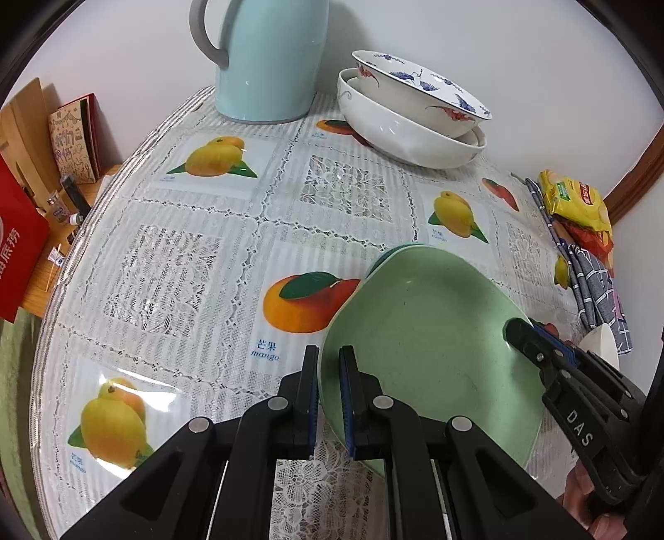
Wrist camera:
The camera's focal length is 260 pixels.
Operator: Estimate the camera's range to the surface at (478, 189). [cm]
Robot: 28.0 cm, roughly.
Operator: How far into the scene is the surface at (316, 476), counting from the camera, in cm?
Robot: The depth is 12.0 cm.
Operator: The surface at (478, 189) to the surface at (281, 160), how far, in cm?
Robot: That's roughly 25.3 cm.
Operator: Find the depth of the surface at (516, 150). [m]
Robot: That's 0.343 m.
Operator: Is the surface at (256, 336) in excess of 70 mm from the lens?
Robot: yes
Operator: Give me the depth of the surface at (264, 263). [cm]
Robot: The surface at (264, 263) sits about 16.8 cm away.
